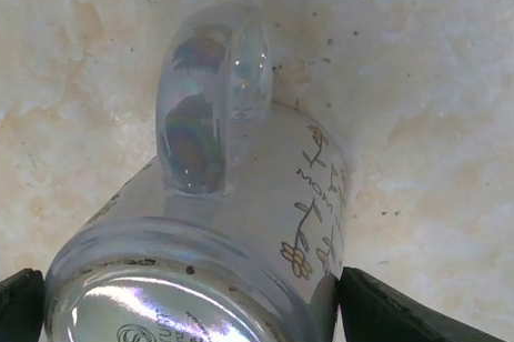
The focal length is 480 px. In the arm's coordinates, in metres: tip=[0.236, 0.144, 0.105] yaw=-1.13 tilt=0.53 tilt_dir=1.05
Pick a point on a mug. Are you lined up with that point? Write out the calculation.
Mug: at (190, 279)
Where the gripper would land: (192, 277)
Offset right in the picture ≈ 0.011 m
Offset up in the picture ≈ 0.021 m
Picture right, in the arm's axes = (cos(yaw), sin(yaw)) = (cos(-1.13), sin(-1.13)) = (0.427, -0.904)
Picture up, in the arm's axes = (-sin(yaw), cos(yaw)) = (0.904, 0.427)
Move = offset right · picture right + offset up · picture up = 0.011 · (0.427, -0.904) + 0.021 · (0.904, 0.427) = (0.024, -0.001) m
New position = tip + move = (0.236, 0.144) + (0.024, -0.001) = (0.260, 0.143) m
Distance to move = √(0.024² + (-0.001)²) = 0.024 m
Lined up (within 0.02 m)? 0.024 ≥ 0.02, so no
